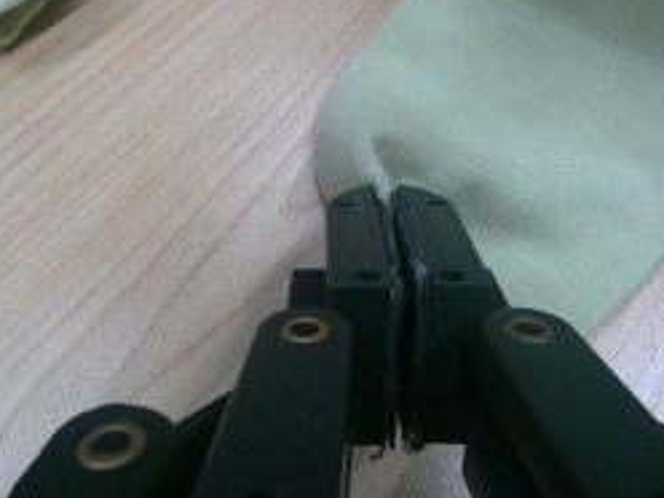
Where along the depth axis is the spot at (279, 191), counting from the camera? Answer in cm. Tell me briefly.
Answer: 12.2 cm from the camera.
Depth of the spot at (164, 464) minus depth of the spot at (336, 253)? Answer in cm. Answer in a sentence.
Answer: Depth difference is -2.6 cm.
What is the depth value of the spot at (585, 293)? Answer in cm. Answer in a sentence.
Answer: The depth is 9.7 cm.
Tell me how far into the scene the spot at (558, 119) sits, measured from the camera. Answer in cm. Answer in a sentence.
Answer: It's about 11.5 cm away.
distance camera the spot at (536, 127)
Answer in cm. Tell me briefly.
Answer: Approximately 11.4 cm.
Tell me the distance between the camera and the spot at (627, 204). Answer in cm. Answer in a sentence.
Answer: It's about 10.4 cm away.
